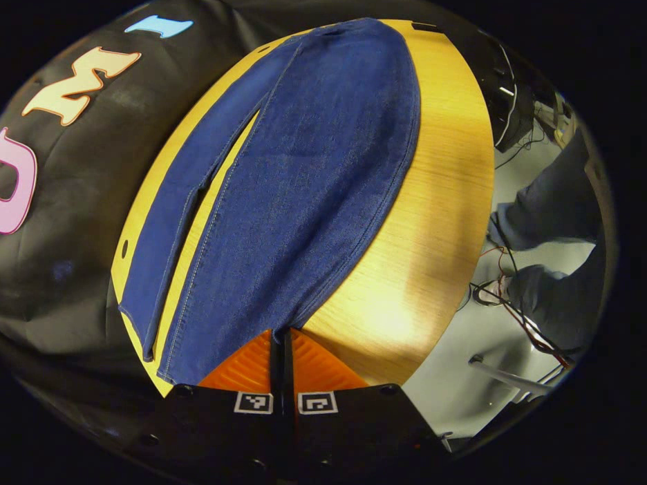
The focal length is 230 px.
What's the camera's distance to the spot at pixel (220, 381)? 72 mm
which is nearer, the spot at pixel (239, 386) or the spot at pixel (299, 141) the spot at pixel (239, 386)
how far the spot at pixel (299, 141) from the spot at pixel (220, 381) 208 mm
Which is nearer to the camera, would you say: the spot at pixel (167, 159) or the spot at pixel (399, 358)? the spot at pixel (399, 358)
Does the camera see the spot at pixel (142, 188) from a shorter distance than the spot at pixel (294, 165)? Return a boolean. false
